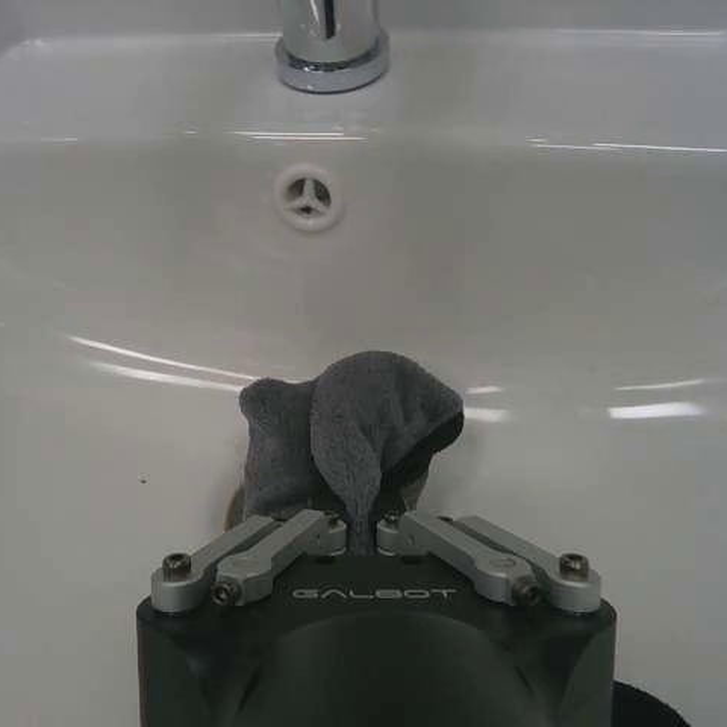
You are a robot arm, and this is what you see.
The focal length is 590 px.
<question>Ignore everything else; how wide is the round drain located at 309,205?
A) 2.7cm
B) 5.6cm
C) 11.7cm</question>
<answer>A) 2.7cm</answer>
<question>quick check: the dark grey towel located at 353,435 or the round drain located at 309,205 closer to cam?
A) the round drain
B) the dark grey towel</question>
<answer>B) the dark grey towel</answer>
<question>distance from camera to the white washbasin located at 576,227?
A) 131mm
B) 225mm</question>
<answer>B) 225mm</answer>
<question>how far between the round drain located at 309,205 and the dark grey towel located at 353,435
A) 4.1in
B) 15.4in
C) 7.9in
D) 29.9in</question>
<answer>A) 4.1in</answer>
